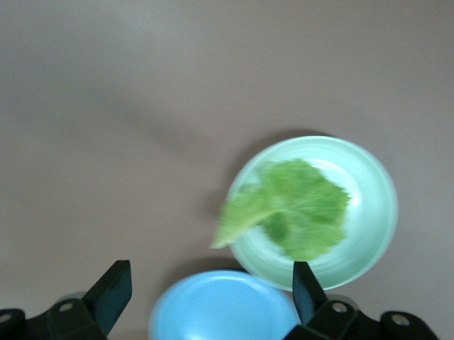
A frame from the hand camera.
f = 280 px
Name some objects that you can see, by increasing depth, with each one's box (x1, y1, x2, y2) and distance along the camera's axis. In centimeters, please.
green lettuce leaf: [212, 159, 349, 261]; 33.1 cm
mint green plate: [228, 136, 398, 290]; 33.7 cm
blue plate: [149, 270, 299, 340]; 37.8 cm

